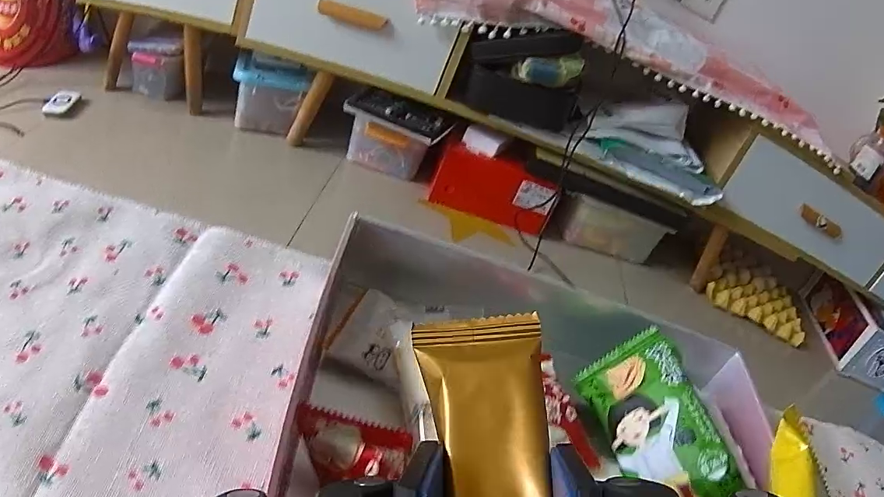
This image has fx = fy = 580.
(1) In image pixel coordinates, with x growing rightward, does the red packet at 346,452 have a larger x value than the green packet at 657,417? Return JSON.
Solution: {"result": "no"}
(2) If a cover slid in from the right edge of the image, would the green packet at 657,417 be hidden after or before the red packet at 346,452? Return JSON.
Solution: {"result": "before"}
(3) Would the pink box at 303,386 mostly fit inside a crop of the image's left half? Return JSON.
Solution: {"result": "yes"}
